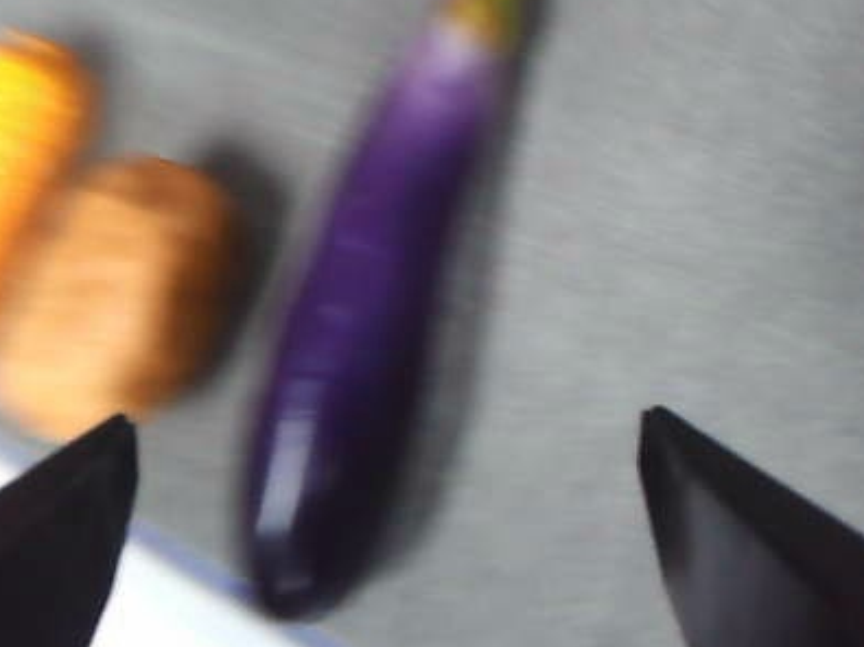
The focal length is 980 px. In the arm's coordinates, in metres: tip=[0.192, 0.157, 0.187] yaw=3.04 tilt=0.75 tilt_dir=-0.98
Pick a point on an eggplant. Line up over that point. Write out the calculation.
Eggplant: at (381, 263)
Spot straight below the gripper: (701, 419)
Error right in the picture: about -0.077 m
Error up in the picture: about 0.041 m
Picture right, in the arm's axes = (cos(yaw), sin(yaw)) = (cos(3.04), sin(3.04)) = (-0.995, 0.101)
Picture up, in the arm's axes = (-sin(yaw), cos(yaw)) = (-0.101, -0.995)
Move = error right * picture right + error up * picture up = -0.077 * (-0.995, 0.101) + 0.041 * (-0.101, -0.995) = (0.072, -0.049) m
Goal = tip + move = (0.192, 0.157) + (0.072, -0.049) = (0.264, 0.108) m
Distance to move = sqrt(0.072^2 + (-0.049)^2) = 0.087 m
Lined up before the move (within 0.02 m)? 0.087 >= 0.02, so no
